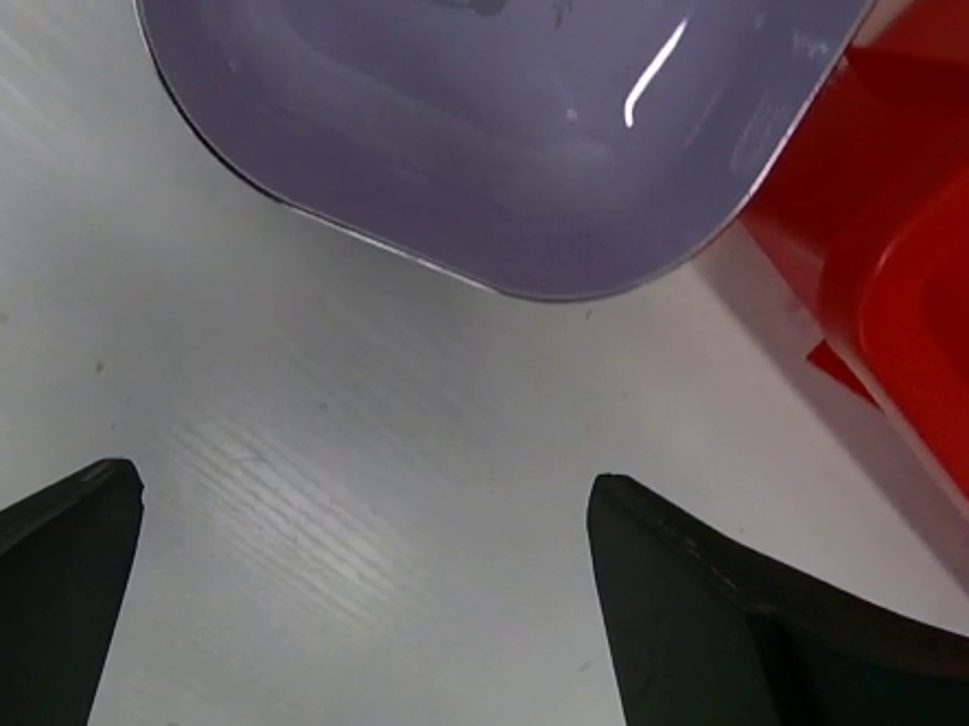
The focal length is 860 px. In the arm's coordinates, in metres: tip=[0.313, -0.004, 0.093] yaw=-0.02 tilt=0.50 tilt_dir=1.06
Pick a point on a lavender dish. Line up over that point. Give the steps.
Lavender dish: pixel (521, 68)
Going straight down, the gripper lands at: (292, 318)
Offset right in the picture ≈ 0.057 m
Offset up in the picture ≈ 0.059 m
Picture right, in the arm's axes = (cos(yaw), sin(yaw)) = (cos(-0.02), sin(-0.02)) = (1.000, -0.020)
Picture up, in the arm's axes = (-sin(yaw), cos(yaw)) = (0.020, 1.000)
Move = offset right × picture right + offset up × picture up = 0.057 × (1.000, -0.020) + 0.059 × (0.020, 1.000) = (0.058, 0.058) m
New position = tip + move = (0.313, -0.004) + (0.058, 0.058) = (0.371, 0.054) m
Distance to move = √(0.058² + 0.058²) = 0.082 m
Lined up before moving (within 0.02 m)? 0.082 ≥ 0.02, so no
